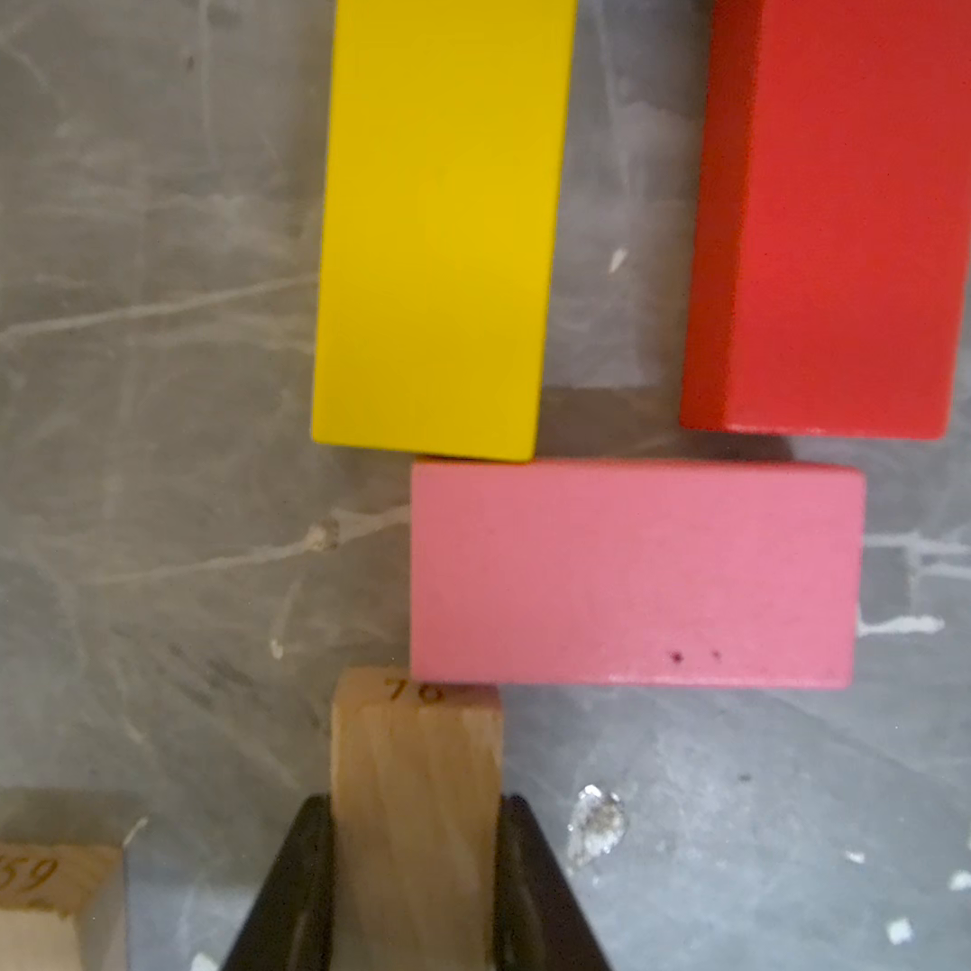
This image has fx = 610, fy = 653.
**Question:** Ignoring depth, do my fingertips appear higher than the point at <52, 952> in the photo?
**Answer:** Yes.

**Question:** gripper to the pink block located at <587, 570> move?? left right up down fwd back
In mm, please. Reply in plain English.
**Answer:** Head 25 millimeters right, 42 millimeters up and 6 millimeters forward.

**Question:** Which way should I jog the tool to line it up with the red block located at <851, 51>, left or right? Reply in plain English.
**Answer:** The red block located at <851, 51>? right.

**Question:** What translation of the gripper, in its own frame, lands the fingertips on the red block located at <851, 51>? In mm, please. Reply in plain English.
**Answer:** Using the gripper's own axes, the move from the fingertips to the red block located at <851, 51> is 55 millimeters right, 99 millimeters up and 27 millimeters forward.

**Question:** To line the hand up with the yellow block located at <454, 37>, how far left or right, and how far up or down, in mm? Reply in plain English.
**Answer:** It needs 6 millimeters right and 101 millimeters up.

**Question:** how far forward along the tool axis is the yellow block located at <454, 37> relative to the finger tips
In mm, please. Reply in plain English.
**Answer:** Something like 28 millimeters.

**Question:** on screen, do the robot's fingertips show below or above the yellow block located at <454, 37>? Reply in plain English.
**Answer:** The robot's fingertips appear below the yellow block located at <454, 37> in the image.

